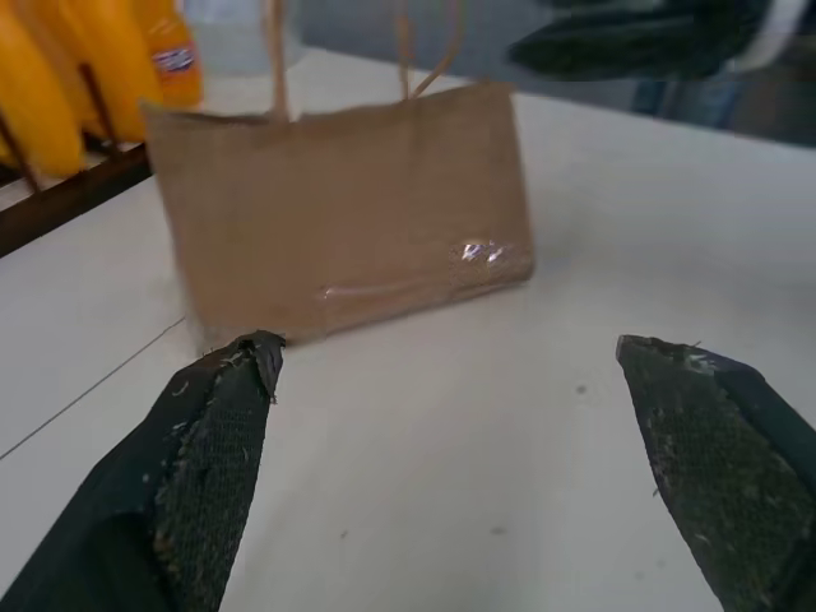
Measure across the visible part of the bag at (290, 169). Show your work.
Actual span: about 20.6 cm
Edges: (163, 202), (514, 113)
Span in the image = sqrt((514 - 163)^2 + (202 - 113)^2) = 362 px
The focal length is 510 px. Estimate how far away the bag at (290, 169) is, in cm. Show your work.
Depth = focal length * actual span / span in the image = 510 * 20.6 / 362 = 29.0 cm
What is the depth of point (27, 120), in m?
0.347
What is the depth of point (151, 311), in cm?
30.9
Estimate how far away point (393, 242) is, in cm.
29.5
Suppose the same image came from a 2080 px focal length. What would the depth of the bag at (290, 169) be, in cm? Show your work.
Depth = focal length * actual span / span in the image = 2080 * 20.6 / 362 = 118.4 cm
